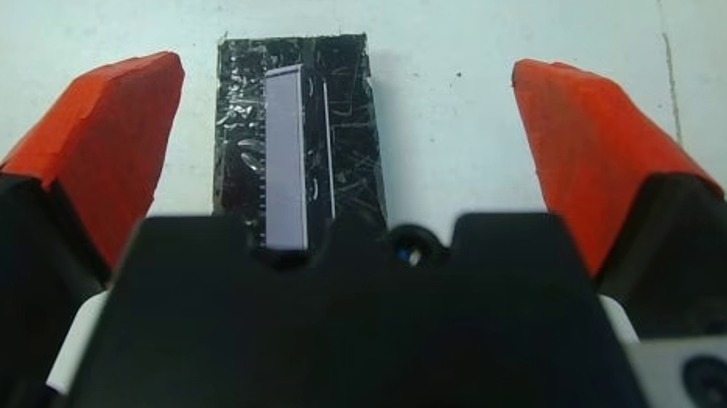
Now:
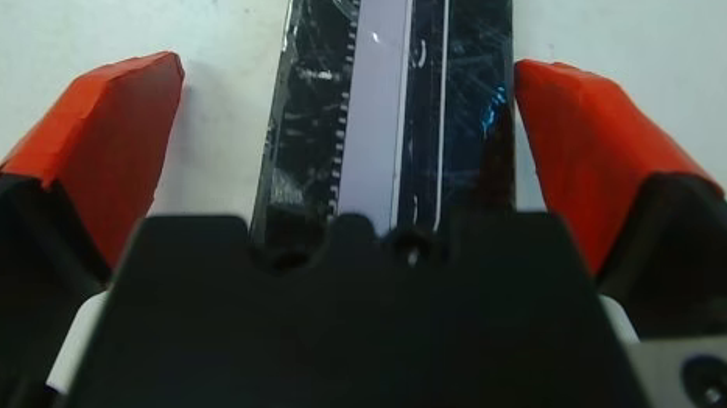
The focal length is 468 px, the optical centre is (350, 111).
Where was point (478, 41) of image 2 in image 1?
[355, 169]
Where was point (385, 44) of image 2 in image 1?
[287, 187]
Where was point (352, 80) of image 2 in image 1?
[267, 220]
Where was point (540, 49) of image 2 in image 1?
[422, 146]
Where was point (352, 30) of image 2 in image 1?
[262, 182]
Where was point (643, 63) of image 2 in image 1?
[507, 137]
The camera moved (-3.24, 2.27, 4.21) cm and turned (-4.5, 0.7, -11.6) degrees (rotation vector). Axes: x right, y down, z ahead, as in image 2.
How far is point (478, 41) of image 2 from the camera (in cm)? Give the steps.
Same point in image 1: (355, 169)
Lens distortion: small
Corrected for the turn = (355, 169) rotated by (4.5, -0.7, 11.6) degrees = (341, 131)
Disparity in x = 341 - 478 = -137 px
Pixels from centre = 341 - 350 = -9 px
Depth = (focal length * move right - pixels from centre * move ahead) / disparity = (468 * (-3.24) - (-9) * 4.21) / (-137) = (-1516.32 - (-37.89)) / (-137) = -1478.43 / (-137) = 10.8 cm
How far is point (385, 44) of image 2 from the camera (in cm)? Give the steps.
Same point in image 1: (287, 187)
Lens distortion: small
Corrected for the turn = (287, 187) rotated by (4.5, -0.7, 11.6) degrees = (272, 135)
Disparity in x = 272 - 385 = -113 px
Pixels from centre = 272 - 350 = -78 px
Depth = (focal length * move right - pixels from centre * move ahead) / disparity = (468 * (-3.24) - (-78) * 4.21) / (-113) = (-1516.32 - (-328.38)) / (-113) = -1187.94 / (-113) = 10.5 cm
